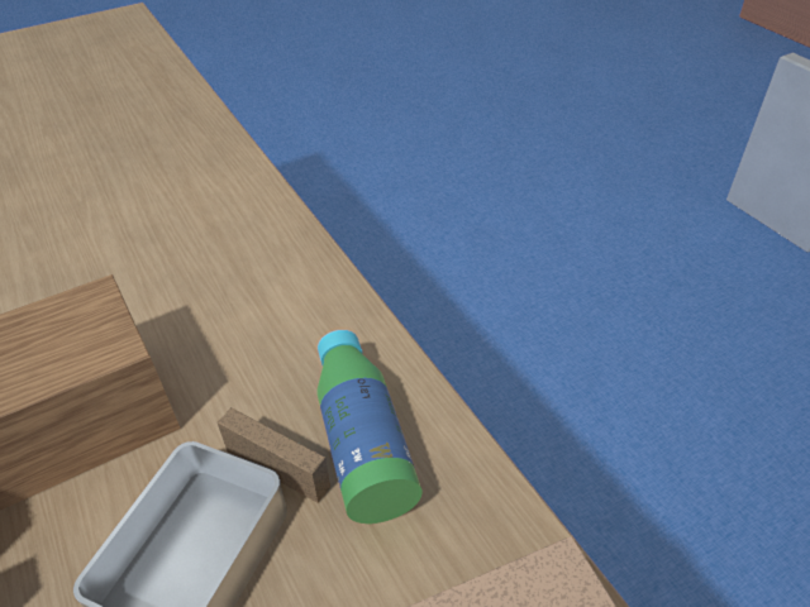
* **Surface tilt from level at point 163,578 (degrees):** 0
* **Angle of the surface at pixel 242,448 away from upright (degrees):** 0
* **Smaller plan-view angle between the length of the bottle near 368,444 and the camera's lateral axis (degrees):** 74
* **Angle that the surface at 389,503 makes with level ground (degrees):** 90
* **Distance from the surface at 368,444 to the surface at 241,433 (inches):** 3.3
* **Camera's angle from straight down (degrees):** 45
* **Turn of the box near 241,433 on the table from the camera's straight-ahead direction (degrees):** 58
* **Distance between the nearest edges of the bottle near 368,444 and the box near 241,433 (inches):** 0.2
